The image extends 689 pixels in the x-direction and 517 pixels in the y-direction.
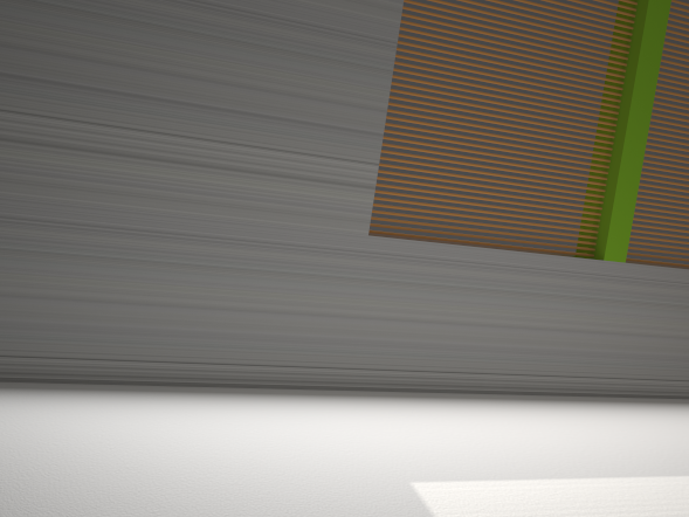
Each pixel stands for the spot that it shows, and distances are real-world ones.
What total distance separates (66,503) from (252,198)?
164cm

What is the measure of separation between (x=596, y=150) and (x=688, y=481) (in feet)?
5.99

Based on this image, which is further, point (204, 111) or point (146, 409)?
point (204, 111)

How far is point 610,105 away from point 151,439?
272 centimetres

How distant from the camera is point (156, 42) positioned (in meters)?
3.79

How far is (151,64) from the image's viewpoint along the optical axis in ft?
12.5

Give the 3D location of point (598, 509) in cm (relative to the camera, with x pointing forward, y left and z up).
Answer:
(328, -81, -80)

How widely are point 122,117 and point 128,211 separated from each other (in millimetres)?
344

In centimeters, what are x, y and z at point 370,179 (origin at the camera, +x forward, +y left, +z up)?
(426, -11, 33)

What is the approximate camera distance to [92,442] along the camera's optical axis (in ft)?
10.6

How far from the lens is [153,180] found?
153 inches

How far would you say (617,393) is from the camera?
16.5 ft

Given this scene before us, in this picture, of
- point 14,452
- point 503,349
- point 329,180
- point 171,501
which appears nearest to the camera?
point 171,501

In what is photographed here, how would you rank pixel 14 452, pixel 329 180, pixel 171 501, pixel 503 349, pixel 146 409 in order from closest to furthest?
pixel 171 501
pixel 14 452
pixel 146 409
pixel 329 180
pixel 503 349

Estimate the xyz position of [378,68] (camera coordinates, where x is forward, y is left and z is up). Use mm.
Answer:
(4197, -139, 774)

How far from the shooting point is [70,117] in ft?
12.2

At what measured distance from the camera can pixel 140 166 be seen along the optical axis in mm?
3845

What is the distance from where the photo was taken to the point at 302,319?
424cm

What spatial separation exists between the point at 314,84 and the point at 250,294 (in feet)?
2.84

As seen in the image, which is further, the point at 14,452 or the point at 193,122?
the point at 193,122

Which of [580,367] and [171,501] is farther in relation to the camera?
[580,367]

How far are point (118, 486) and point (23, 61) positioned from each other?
1572mm

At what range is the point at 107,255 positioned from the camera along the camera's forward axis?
384cm
